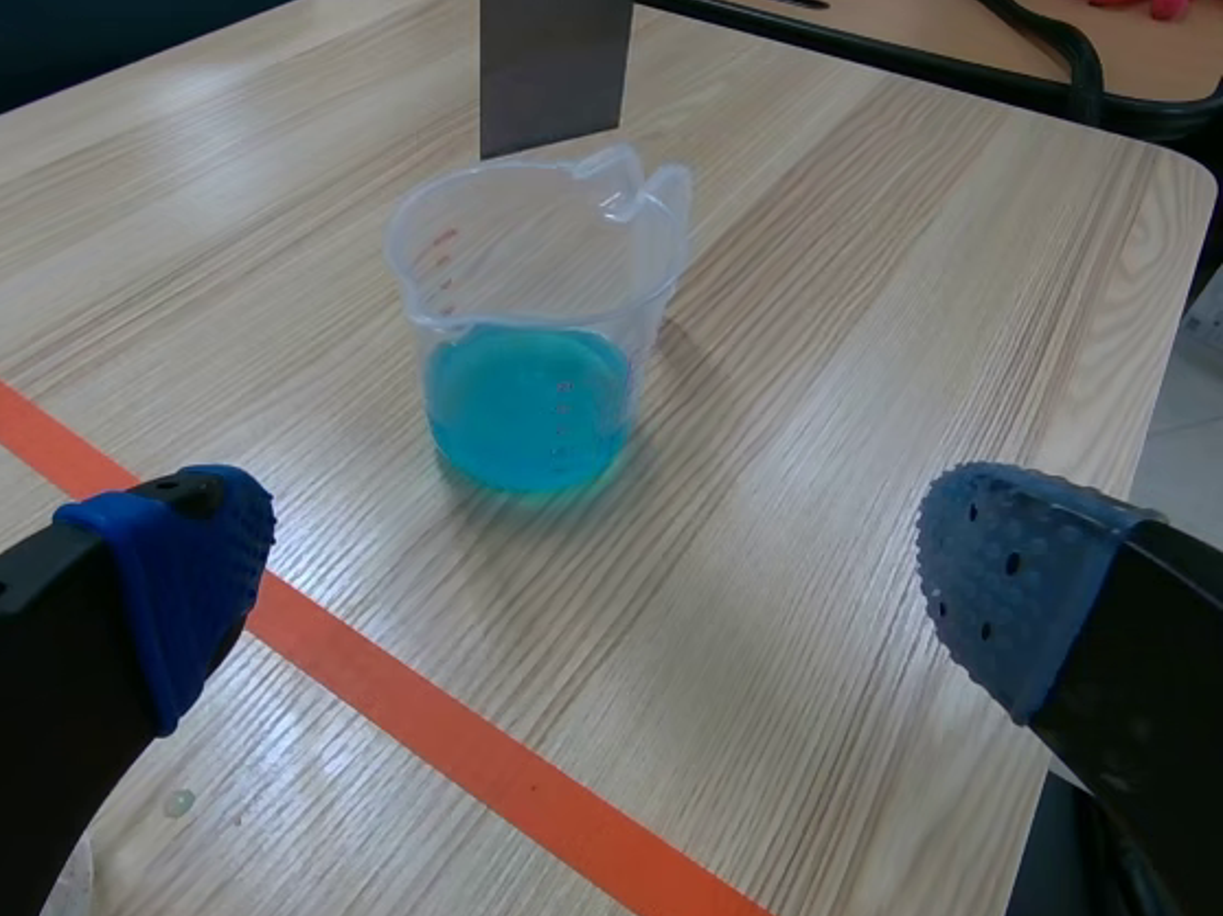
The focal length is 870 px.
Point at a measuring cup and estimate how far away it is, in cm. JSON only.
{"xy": [538, 268], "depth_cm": 32.4}
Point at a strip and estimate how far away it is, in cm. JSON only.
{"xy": [621, 855], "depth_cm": 22.4}
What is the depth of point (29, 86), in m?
0.534
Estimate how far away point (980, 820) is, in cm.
23.1
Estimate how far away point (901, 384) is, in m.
0.352
